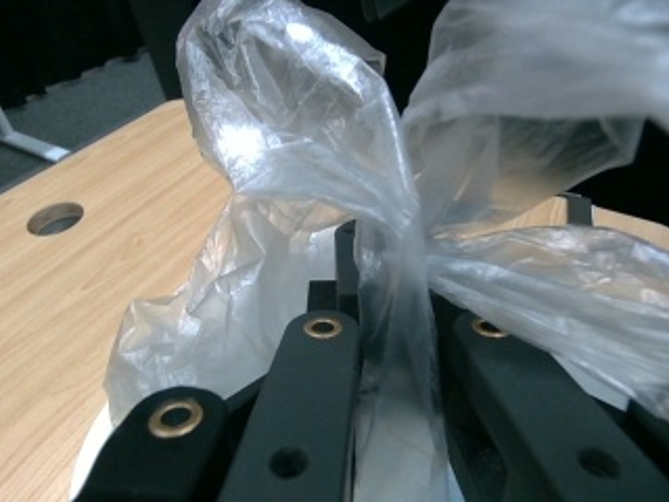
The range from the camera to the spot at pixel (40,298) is 14 inches.
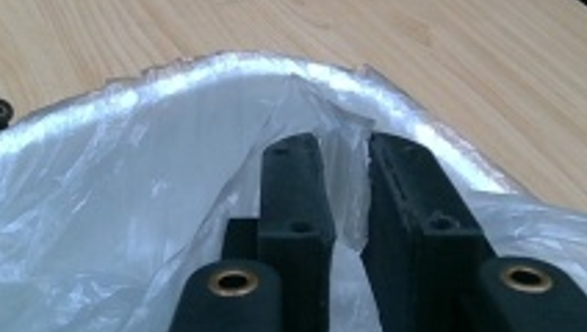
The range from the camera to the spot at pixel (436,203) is 3 inches.
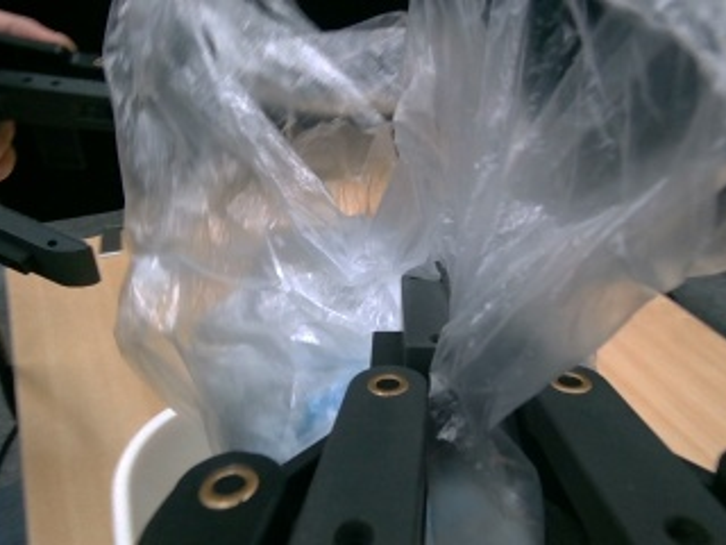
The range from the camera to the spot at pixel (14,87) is 9 inches.
